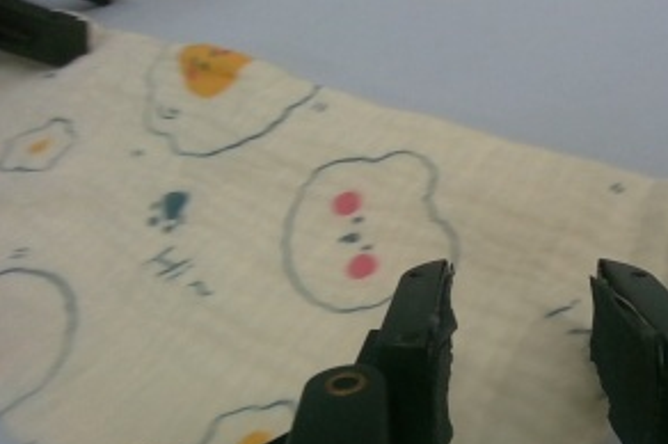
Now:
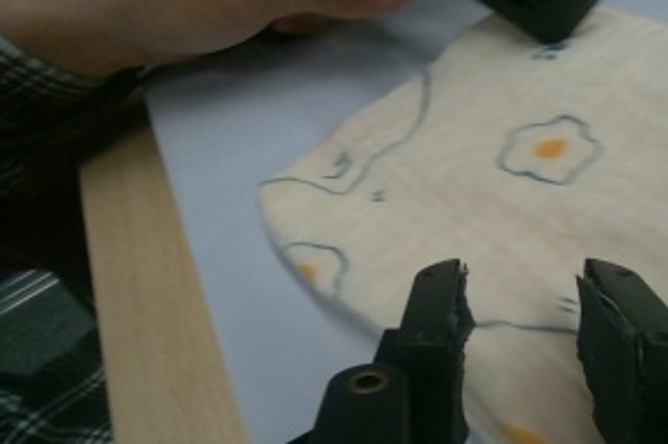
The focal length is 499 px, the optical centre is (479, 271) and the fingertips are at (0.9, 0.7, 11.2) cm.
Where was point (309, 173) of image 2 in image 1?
out of view
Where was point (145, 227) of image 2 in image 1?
out of view
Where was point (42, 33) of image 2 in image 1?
out of view
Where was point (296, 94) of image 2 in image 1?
out of view
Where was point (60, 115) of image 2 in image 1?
out of view
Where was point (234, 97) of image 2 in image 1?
out of view
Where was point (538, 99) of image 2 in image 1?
[37, 110]
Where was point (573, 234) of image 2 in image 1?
[32, 202]
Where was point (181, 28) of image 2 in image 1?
out of view
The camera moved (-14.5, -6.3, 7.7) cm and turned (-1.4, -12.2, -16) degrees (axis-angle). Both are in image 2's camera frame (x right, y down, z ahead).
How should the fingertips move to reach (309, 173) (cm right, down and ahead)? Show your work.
In image 1: out of view, so can't triangulate
Estimated depth ≈ 18.7 cm
Right of the camera = (x - centre x) · depth / focal length = (309 - 479) · 18.7 / 499 = -6.4 cm
Down from the camera = (y - centre y) · depth / focal length = (173 - 271) · 18.7 / 499 = -3.7 cm
From the fingertips = (right, down, depth) - fingertips = (-6.4, -3.7, 18.7) - (0.9, 0.7, 11.2) = (-7.3, -4.4, 7.5) cm
Between the fingers? no
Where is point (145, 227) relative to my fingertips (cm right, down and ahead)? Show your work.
In image 1: out of view, so can't triangulate
Estimated depth ≈ 19.6 cm
Right of the camera ≈ -13.3 cm
Down from the camera ≈ -1.7 cm
From the fingertips = (right, down, depth) - fingertips = (-13.3, -1.7, 19.6) - (0.9, 0.7, 11.2) = (-14.2, -2.4, 8.4) cm
Between the fingers? no
